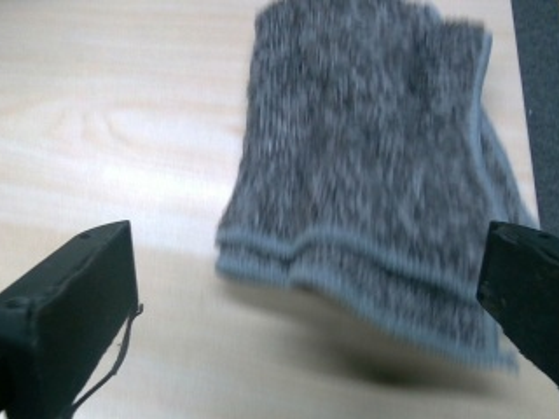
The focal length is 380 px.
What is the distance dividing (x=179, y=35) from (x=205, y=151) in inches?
3.66

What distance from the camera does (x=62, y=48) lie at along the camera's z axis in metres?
0.235

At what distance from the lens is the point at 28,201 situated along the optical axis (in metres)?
0.183

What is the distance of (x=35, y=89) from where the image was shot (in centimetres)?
21.9

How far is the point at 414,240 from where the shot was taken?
0.128 m

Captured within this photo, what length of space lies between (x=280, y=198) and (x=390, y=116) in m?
0.052

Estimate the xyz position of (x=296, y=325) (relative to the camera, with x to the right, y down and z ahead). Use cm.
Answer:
(0.6, 4.5, 14.8)

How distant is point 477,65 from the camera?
166 millimetres

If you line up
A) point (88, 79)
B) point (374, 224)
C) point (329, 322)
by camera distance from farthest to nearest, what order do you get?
1. point (88, 79)
2. point (329, 322)
3. point (374, 224)

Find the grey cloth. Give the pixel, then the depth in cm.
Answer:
(379, 175), 13.4 cm

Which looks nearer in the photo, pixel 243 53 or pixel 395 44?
pixel 395 44

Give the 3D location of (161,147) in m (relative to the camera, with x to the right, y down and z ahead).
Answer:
(-0.060, -0.032, 0.193)

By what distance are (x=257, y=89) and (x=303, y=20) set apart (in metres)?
0.041

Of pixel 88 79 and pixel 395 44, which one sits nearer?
pixel 395 44

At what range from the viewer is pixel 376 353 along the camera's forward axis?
14.2 cm

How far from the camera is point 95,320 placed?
0.073 meters

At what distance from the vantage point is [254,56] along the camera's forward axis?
194 mm

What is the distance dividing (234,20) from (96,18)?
9.3 cm
